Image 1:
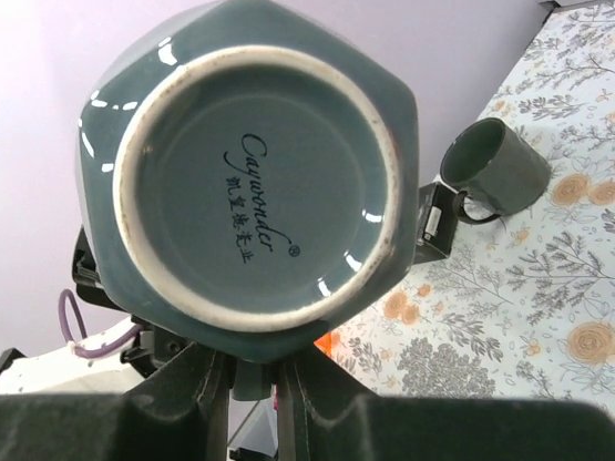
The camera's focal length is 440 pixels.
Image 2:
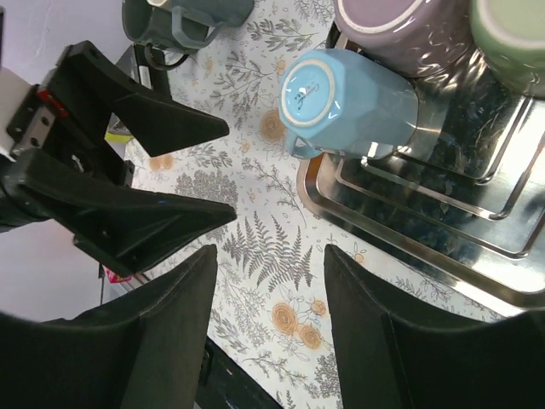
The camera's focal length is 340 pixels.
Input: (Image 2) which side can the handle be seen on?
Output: left
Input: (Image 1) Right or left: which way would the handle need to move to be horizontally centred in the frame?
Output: left
